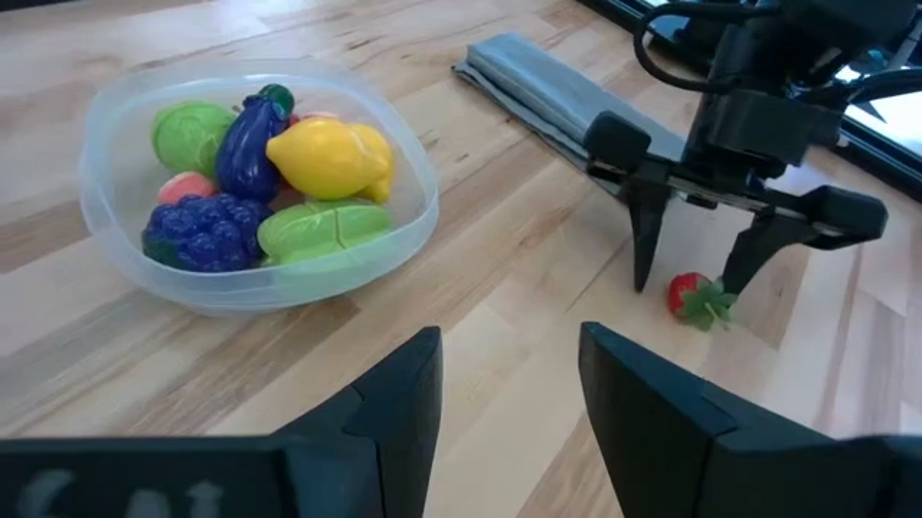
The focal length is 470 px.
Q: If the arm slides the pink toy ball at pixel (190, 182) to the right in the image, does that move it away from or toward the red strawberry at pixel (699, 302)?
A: toward
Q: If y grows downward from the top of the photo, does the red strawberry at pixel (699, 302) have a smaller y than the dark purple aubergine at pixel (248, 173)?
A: no
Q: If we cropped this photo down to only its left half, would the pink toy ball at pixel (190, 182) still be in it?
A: yes
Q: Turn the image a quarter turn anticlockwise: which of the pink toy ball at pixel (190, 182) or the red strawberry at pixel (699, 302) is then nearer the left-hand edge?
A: the pink toy ball
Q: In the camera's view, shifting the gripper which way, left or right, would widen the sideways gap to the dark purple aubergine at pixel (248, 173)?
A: right
